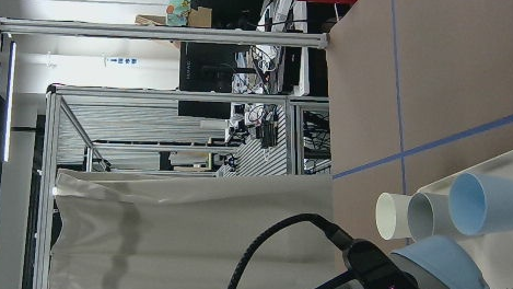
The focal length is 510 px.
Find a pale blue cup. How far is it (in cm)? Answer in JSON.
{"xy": [487, 204], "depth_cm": 58.4}
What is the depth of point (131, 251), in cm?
185.5
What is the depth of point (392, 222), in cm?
79.7
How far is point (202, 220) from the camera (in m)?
1.869
